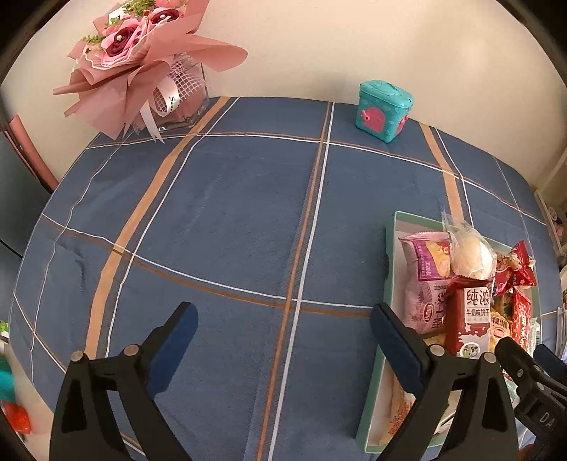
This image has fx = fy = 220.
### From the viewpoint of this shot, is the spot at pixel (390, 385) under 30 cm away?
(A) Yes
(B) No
A

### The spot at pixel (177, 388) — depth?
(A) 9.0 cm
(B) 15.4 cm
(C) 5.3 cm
B

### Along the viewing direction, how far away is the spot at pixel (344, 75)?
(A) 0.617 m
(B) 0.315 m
B

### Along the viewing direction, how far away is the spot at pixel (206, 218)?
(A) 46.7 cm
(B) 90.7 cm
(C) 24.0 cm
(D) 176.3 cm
C

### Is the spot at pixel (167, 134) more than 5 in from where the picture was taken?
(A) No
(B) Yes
B

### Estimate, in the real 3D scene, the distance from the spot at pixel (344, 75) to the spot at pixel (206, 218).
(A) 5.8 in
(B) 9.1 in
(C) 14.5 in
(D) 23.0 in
C

